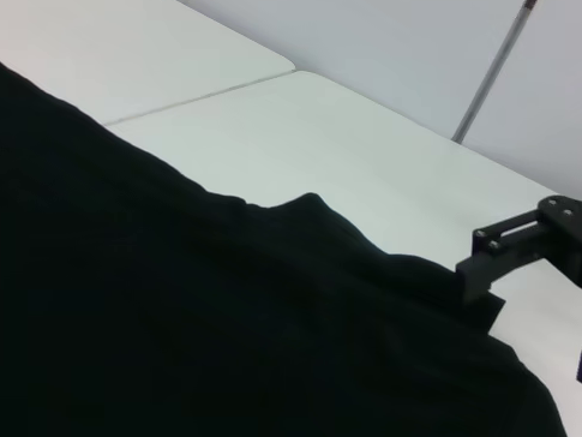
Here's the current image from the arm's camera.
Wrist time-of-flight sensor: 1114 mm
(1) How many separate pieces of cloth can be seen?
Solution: One
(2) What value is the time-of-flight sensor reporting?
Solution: 1114 mm
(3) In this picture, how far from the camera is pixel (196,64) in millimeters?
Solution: 736
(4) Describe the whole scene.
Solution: A large, dark piece of fabric lies loosely over a pale surface with a thin seam running across it. A dark mechanical part, likely a gripper finger, reaches in from the right side. Behind the surface is a plain, light grey background with a dark narrow strip.
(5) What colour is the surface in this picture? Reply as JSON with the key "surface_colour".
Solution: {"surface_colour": "white"}
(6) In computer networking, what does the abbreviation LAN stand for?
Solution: Local area network
